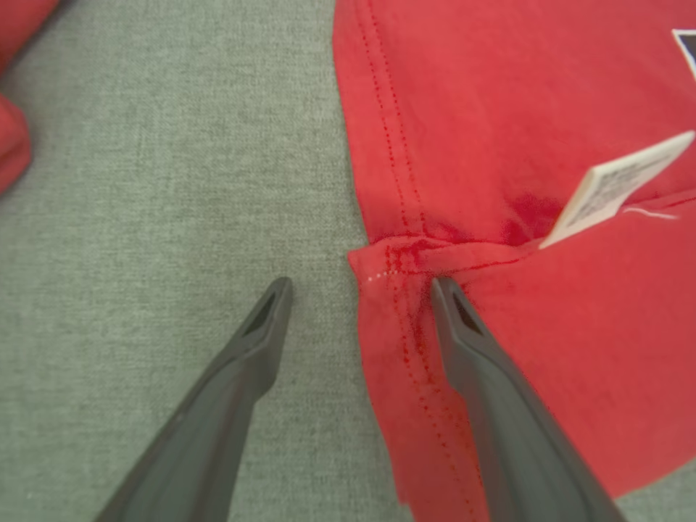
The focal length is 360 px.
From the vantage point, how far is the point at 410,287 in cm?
9.6

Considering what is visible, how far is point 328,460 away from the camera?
0.305 ft

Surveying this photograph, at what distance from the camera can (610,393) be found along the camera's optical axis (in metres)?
0.094

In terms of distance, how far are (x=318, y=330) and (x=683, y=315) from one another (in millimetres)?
106

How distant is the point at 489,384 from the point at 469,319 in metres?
0.018

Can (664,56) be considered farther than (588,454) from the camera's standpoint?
Yes

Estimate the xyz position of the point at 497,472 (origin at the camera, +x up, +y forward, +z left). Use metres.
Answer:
(-0.036, 0.061, -0.026)

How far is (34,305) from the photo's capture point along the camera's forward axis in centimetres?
9.7

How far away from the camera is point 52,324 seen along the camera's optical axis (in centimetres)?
9.7

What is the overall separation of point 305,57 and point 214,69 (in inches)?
1.16

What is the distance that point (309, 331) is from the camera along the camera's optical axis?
0.319 feet

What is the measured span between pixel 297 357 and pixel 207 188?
55 mm

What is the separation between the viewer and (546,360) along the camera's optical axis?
0.314ft

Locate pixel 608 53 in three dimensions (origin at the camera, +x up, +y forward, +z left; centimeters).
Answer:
(7.3, 11.7, -9.2)

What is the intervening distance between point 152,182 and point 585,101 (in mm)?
140

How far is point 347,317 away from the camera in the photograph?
0.322 ft

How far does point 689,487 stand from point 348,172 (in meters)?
0.135

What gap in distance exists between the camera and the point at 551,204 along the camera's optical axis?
0.344 ft

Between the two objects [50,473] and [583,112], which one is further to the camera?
[583,112]

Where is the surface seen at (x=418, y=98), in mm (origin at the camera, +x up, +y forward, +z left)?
(50, 108, -22)

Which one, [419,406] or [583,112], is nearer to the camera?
[419,406]
